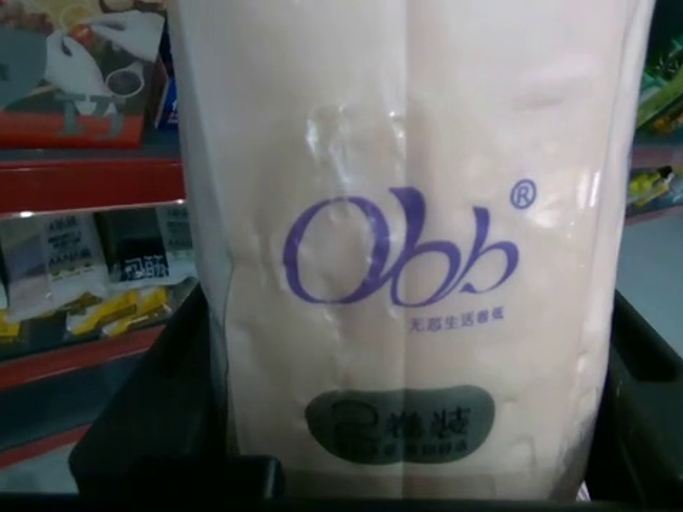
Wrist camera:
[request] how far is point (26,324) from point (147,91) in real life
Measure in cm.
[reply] approx 46.8 cm
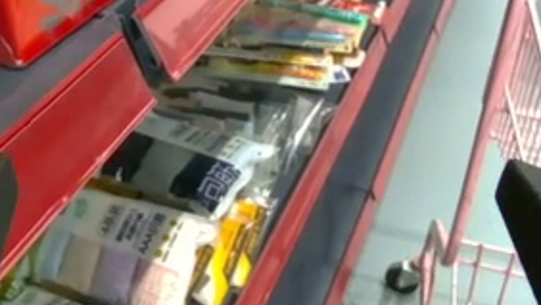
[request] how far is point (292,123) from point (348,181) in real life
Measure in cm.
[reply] approx 55.6 cm
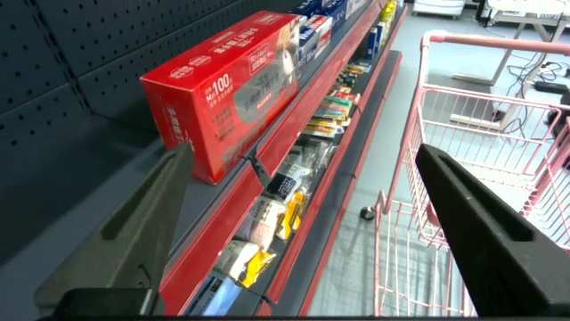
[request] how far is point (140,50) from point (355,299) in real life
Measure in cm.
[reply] approx 110.2 cm
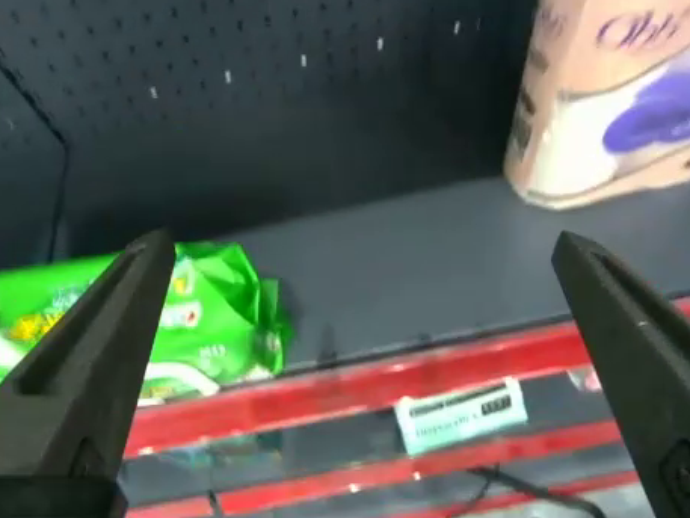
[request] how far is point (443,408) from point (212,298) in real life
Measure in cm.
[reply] approx 49.0 cm
